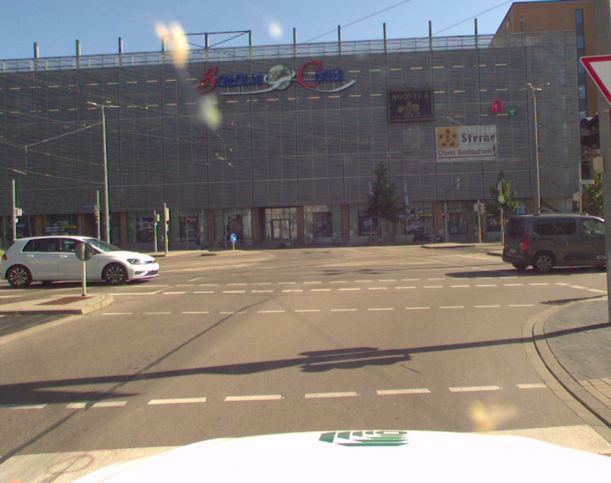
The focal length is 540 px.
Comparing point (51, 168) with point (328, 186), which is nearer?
point (328, 186)

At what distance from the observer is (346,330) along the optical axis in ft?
26.5

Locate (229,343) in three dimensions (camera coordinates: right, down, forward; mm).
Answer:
(-990, 1352, 7468)

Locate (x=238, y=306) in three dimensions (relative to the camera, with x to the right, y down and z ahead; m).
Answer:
(-1.28, 1.27, 10.88)

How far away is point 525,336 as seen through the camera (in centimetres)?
734

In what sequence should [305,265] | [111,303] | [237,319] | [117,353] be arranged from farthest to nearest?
[305,265] > [111,303] > [237,319] > [117,353]

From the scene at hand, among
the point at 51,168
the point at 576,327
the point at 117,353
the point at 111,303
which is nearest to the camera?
the point at 117,353

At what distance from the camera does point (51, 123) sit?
67.6 meters

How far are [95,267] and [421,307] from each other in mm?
9856

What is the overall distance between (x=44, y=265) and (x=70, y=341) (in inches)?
356

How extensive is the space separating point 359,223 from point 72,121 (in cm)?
3650

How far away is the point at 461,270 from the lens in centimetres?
1722

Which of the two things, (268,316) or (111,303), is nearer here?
(268,316)

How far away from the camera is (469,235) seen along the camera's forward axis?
62.0 m

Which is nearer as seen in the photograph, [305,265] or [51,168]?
[305,265]

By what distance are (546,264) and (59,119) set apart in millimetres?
65052

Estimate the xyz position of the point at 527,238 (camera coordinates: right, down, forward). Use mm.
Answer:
(6703, -88, 15658)

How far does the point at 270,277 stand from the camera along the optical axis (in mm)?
16513

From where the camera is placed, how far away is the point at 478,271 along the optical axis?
652 inches

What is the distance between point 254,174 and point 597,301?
184 feet

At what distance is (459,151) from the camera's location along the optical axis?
60366 mm

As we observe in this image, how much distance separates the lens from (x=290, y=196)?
208ft

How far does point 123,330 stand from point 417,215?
183 ft
